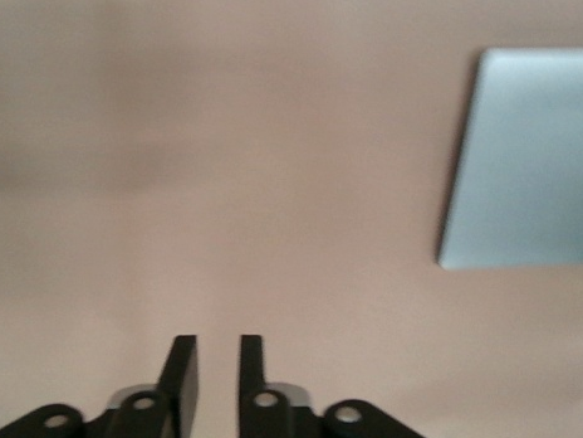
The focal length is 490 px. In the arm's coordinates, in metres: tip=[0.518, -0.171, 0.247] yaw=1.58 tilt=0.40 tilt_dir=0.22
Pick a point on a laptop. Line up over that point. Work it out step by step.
Laptop: at (552, 180)
Where the gripper would land: (208, 113)
Error right in the image ≈ 0.308 m
Error up in the image ≈ -0.078 m
Image right, in the arm's axes = (cos(yaw), sin(yaw)) = (cos(1.58), sin(1.58)) = (-0.009, 1.000)
Image up, in the arm's axes = (-sin(yaw), cos(yaw)) = (-1.000, -0.009)
Move = error right · image right + error up · image up = 0.308 · (-0.009, 1.000) + (-0.078) · (-1.000, -0.009) = (0.075, 0.309) m
Target = tip + move = (0.518, -0.171) + (0.075, 0.309) = (0.593, 0.138) m
Distance to move = √(0.075² + 0.309²) = 0.318 m
Already lined up (within 0.02 m)? 0.318 ≥ 0.02, so no
